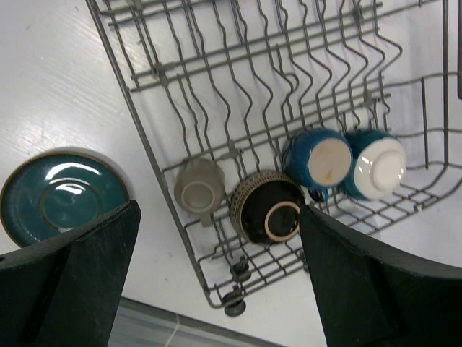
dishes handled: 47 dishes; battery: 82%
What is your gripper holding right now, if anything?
The gripper doesn't appear to be holding anything.
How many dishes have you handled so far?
You have handled 47 dishes so far.
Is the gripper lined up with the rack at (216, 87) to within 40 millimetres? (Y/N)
N
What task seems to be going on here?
Dishes seem to be being loaded into or unloaded from a wire dish rack.
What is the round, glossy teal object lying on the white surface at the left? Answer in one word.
Plate
